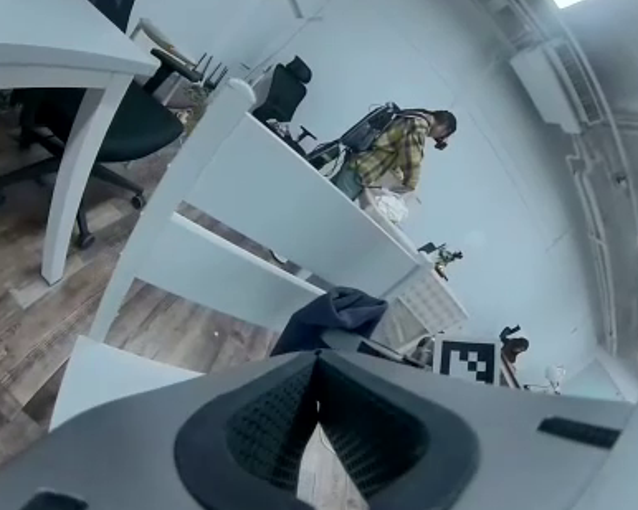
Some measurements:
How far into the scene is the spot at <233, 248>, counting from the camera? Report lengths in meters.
It's 0.270 m away.
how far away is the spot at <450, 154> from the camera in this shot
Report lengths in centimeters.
I'd estimate 245.2 cm.
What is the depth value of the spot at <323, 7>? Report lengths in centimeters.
187.4 cm from the camera.
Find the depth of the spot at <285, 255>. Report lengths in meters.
0.282 m, roughly.
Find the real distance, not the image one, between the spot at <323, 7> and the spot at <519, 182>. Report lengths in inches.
I get 117.9 in.
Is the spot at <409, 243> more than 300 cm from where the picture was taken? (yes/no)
No
